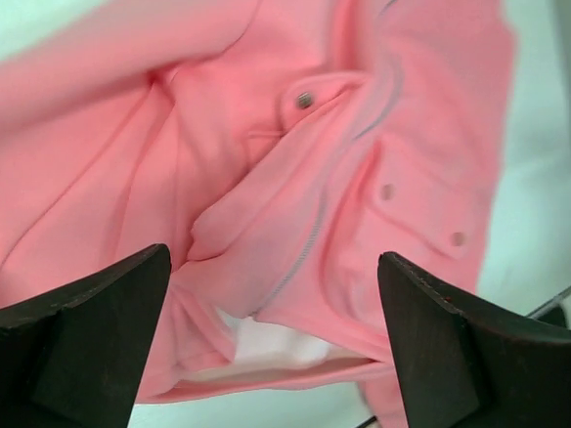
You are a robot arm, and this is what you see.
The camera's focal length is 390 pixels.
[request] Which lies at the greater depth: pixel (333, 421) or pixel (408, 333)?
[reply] pixel (333, 421)
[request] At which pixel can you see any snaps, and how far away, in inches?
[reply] (306, 101), 12 in
